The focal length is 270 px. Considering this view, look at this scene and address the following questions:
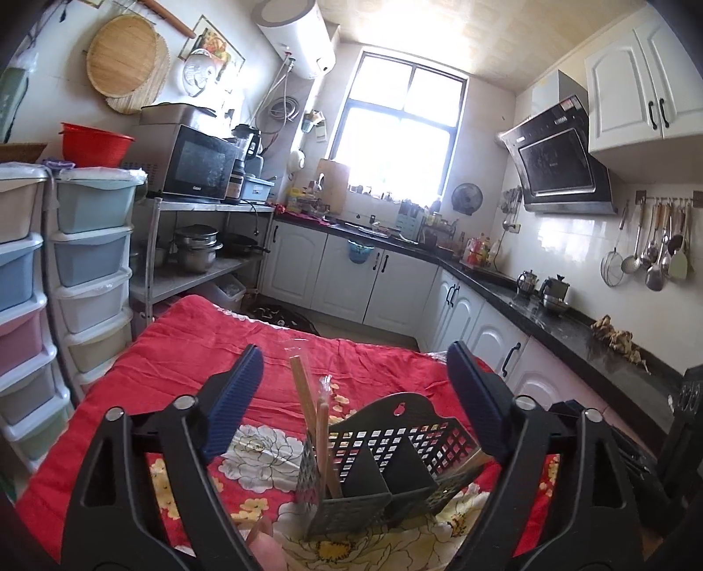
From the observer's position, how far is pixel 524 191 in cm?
158.9

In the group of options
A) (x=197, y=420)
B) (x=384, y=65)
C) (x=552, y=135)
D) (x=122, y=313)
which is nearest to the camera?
(x=197, y=420)

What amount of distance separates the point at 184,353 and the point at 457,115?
2882 millimetres

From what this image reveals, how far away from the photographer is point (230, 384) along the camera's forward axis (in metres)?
0.080

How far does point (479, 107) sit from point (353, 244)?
1.987 meters

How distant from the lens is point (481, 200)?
221.8 cm

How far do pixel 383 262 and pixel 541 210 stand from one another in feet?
3.897

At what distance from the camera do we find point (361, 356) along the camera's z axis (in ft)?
1.888

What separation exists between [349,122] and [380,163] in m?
0.516

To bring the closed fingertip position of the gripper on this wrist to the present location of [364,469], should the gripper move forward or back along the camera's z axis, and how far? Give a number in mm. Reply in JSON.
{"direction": "forward", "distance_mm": 85}

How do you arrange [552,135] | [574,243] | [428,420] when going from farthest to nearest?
[574,243], [552,135], [428,420]

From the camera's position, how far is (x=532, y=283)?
122.0 centimetres

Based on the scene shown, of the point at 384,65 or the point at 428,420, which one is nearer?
the point at 428,420

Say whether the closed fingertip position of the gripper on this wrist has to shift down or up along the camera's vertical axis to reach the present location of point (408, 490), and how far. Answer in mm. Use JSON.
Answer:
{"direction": "down", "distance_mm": 180}

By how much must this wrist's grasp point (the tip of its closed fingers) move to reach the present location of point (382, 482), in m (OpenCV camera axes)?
(0.028, 0.139, 0.054)

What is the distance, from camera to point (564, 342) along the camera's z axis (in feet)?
1.709

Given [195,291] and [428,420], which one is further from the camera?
[195,291]

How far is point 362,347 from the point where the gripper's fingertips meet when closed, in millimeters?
508

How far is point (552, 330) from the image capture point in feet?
2.030

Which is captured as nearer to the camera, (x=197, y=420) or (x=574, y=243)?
(x=197, y=420)

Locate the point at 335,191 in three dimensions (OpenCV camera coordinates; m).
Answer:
(-0.136, -0.785, 2.313)

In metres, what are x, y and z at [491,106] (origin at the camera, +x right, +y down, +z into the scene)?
(1.436, -1.763, 2.069)

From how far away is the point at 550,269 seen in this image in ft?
4.350

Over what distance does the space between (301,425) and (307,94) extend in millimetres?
2351

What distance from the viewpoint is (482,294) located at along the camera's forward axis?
1096 mm

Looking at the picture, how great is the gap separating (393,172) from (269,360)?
7.476 feet

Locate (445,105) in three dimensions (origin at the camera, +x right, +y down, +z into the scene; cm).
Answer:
(95.6, -175.8, 220.2)
